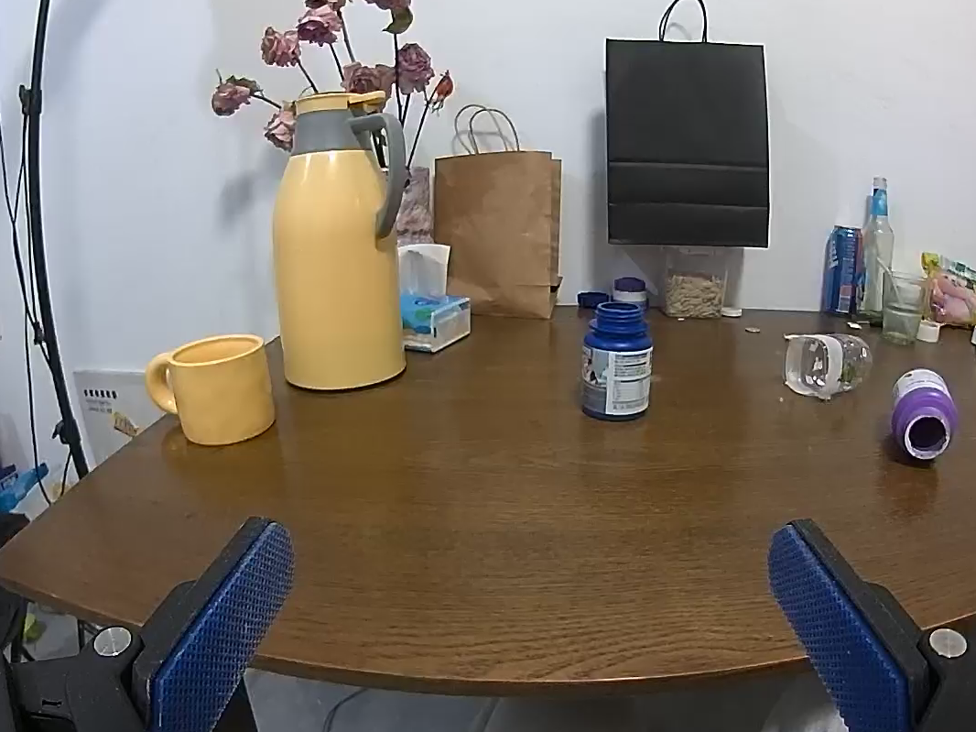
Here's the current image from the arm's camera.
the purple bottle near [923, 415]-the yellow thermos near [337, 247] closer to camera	purple bottle
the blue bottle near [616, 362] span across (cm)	6
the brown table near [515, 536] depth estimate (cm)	33
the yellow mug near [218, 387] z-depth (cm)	42
